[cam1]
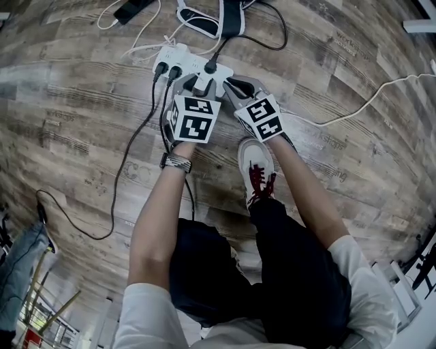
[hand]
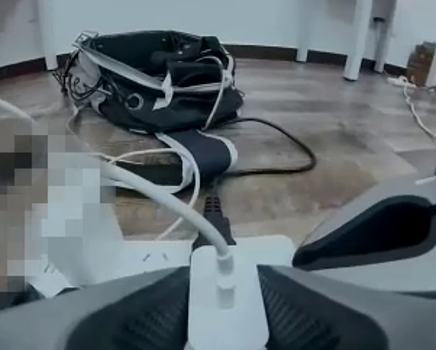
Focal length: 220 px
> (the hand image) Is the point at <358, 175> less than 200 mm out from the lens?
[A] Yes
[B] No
B
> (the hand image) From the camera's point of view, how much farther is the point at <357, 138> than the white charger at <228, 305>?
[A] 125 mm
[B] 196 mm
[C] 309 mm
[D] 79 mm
C
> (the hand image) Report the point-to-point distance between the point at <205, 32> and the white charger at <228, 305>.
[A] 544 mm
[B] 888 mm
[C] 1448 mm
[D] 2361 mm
C
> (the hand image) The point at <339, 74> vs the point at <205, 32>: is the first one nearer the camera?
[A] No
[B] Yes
B
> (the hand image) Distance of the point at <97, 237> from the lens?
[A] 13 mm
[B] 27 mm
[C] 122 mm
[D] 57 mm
C
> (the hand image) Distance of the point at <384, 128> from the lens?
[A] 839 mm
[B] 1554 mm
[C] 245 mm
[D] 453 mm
D
